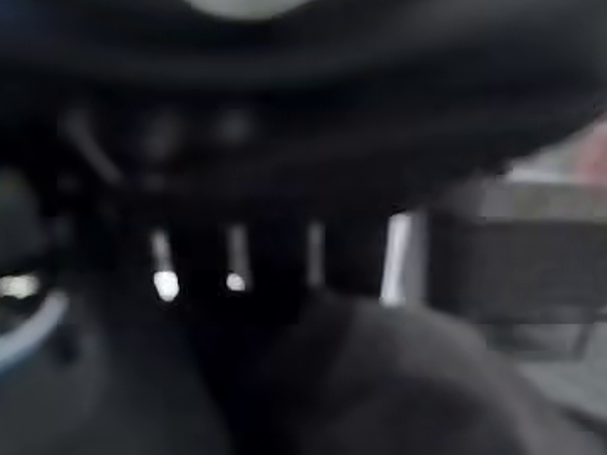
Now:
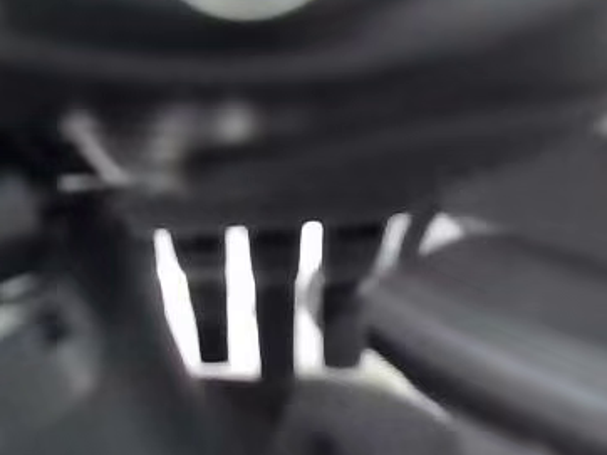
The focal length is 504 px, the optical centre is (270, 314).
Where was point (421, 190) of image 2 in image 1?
on the gripper
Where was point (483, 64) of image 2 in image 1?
on the gripper
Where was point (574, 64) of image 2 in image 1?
on the gripper
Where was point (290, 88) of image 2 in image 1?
on the gripper
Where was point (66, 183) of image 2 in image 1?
on the gripper
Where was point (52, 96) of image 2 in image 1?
on the gripper
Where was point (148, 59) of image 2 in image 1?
on the gripper
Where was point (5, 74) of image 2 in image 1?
on the gripper
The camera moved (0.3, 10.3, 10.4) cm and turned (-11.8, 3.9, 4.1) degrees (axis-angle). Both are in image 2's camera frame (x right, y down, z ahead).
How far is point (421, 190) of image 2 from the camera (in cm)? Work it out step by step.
Same point in image 1: it moves with the camera, so can't triangulate
Depth by eye ≈ 7.2 cm
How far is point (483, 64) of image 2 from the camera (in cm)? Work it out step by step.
Same point in image 1: it moves with the camera, so can't triangulate
Depth by eye ≈ 5.2 cm
